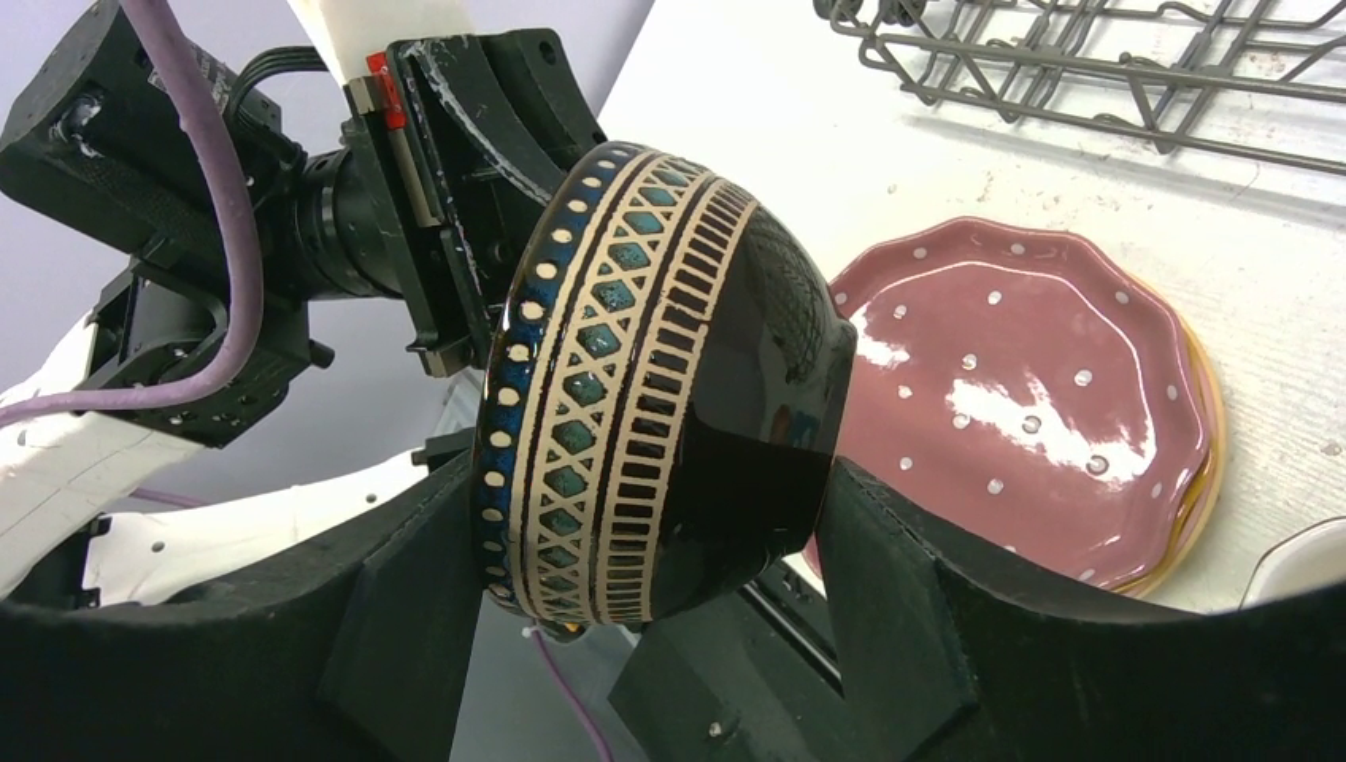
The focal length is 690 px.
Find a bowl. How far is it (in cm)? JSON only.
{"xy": [670, 361], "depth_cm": 11.3}
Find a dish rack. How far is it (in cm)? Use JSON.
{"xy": [1030, 59], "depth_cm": 38.3}
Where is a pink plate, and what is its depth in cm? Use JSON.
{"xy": [1026, 419], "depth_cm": 31.6}
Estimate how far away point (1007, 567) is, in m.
0.084
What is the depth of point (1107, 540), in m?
0.283
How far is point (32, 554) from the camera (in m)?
0.336
